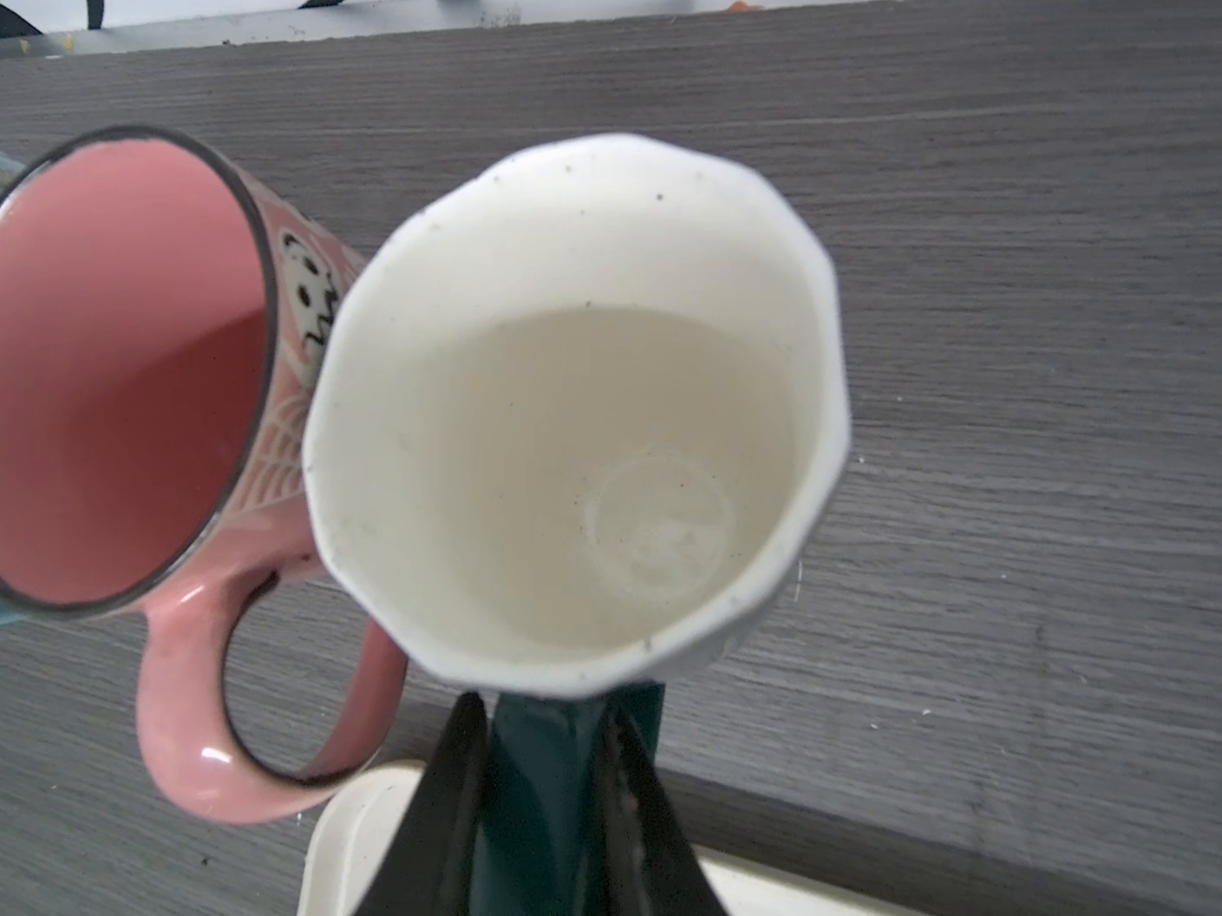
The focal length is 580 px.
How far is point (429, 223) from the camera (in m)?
0.09
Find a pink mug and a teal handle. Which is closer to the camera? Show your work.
Pink mug: pixel (147, 292), depth ≈ 13.6 cm
Teal handle: pixel (534, 874), depth ≈ 7.3 cm
Depths: 7.3 < 13.6
Closer to the camera: teal handle
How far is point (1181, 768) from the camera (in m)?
0.15
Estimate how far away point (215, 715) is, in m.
0.10
